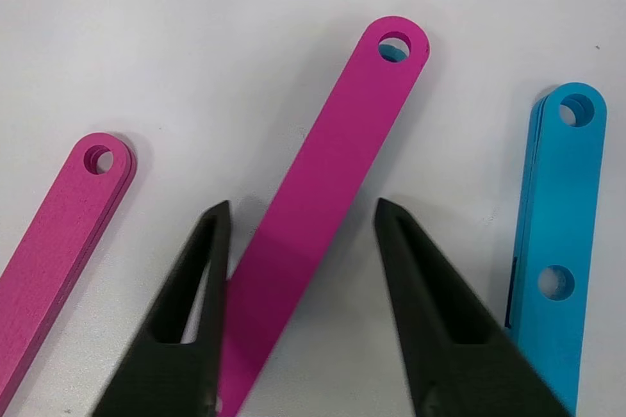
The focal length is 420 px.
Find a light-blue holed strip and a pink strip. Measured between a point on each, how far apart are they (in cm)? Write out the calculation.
Light-blue holed strip: at (565, 146), depth ≈ 12.1 cm
Pink strip: at (309, 207), depth ≈ 11.4 cm
Offset in the image plane ≈ 7.8 cm
Depth offset = 12.1 − 11.4 = 0.7 cm
Straight-line distance = √(offset in the image plane² + depth offset²) = √(7.8² + 0.7²) = 7.8 cm
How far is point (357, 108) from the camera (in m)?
0.12
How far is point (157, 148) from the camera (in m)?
0.13
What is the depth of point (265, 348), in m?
0.11
